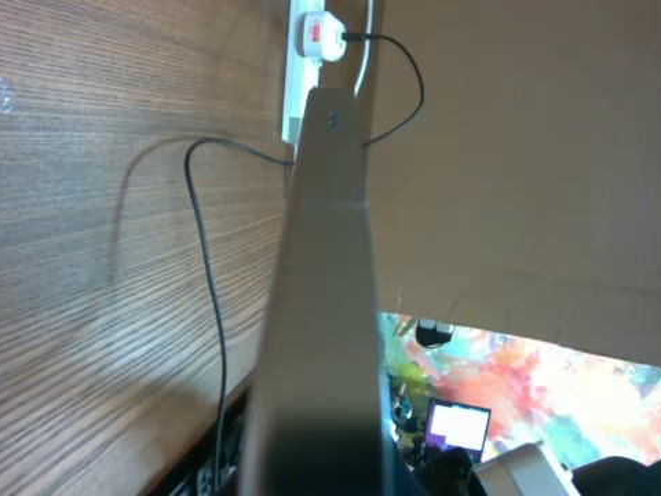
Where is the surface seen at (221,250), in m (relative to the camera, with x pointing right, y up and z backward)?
(-0.114, -0.002, -0.463)

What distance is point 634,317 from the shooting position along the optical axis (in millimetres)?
859

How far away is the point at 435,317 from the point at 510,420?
198.3 centimetres

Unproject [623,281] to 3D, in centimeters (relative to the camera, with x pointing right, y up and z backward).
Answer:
(55.8, -6.4, -84.9)

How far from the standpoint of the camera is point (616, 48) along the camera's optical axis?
76.4 cm

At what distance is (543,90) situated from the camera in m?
0.81

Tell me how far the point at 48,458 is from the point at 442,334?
1.43m

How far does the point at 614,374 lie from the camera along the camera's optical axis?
2.35m

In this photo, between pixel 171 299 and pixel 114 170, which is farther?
pixel 171 299

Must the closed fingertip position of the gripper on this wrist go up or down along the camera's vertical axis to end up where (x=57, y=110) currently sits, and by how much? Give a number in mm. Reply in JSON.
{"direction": "up", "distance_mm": 116}

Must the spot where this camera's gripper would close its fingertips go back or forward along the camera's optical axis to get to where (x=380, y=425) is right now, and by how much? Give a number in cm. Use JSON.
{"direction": "back", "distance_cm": 4.5}

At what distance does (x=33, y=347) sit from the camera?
27.6 centimetres

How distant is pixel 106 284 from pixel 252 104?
246 millimetres

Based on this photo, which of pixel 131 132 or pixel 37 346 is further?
pixel 131 132

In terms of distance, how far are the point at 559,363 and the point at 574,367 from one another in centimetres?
7.7

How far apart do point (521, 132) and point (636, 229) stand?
276 millimetres

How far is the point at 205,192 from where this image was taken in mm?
419

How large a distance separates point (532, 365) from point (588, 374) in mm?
283

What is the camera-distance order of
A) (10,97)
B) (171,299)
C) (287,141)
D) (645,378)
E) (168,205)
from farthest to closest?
1. (645,378)
2. (287,141)
3. (171,299)
4. (168,205)
5. (10,97)

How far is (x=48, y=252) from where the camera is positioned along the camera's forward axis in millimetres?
275

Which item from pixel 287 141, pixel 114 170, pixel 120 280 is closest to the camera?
pixel 114 170

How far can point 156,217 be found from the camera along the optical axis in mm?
361

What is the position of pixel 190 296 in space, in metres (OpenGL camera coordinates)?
(-0.134, -0.047, -0.426)

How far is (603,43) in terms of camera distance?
76.8 centimetres

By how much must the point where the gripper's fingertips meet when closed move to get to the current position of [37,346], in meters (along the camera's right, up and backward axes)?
(-0.183, -0.028, -0.183)

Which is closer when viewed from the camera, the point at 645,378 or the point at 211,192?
the point at 211,192

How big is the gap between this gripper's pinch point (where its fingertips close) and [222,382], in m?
0.45
